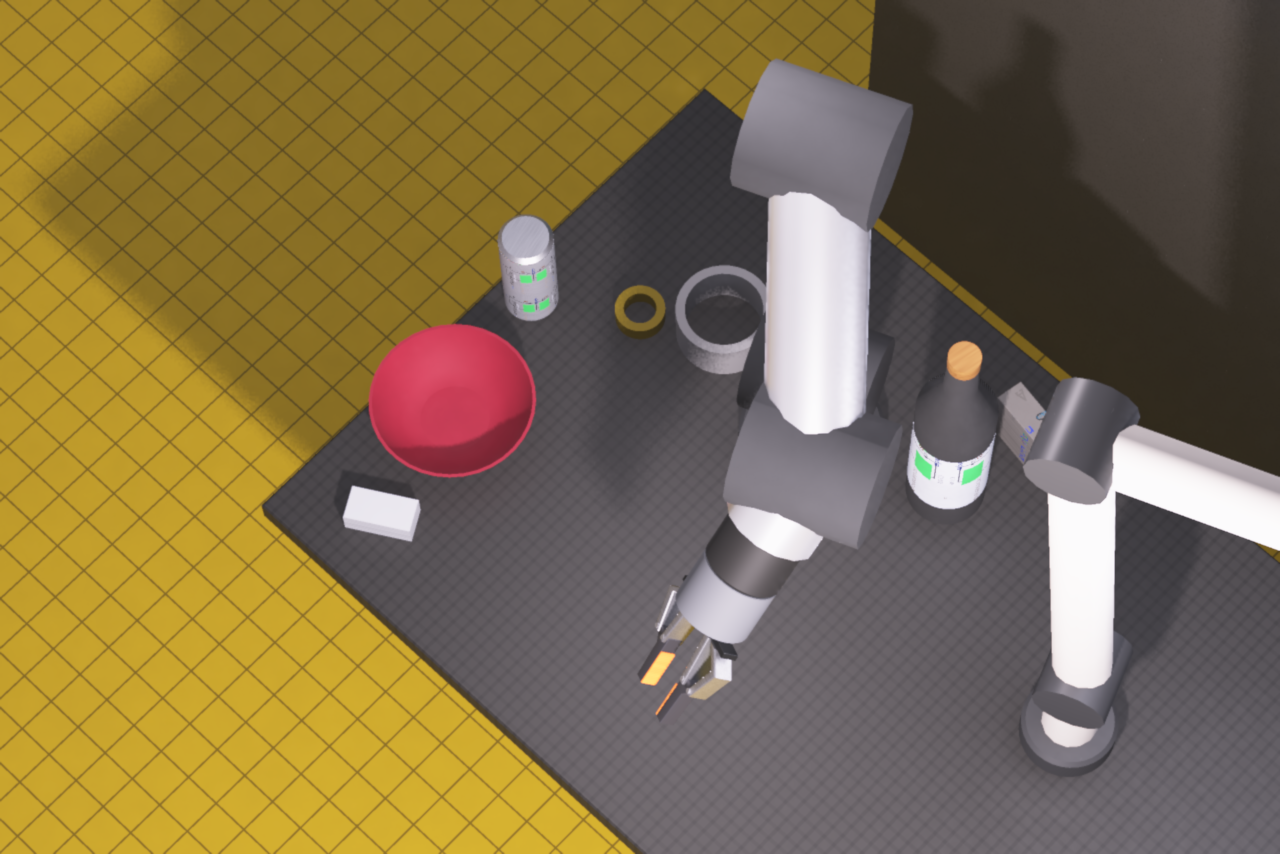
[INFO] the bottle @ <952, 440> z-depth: 3.39m.
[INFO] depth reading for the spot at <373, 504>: 3.56m.
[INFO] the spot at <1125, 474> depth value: 2.88m.
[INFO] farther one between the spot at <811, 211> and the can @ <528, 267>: The can @ <528, 267>.
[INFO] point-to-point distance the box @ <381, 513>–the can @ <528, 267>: 0.27m.
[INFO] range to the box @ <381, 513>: 3.55m.
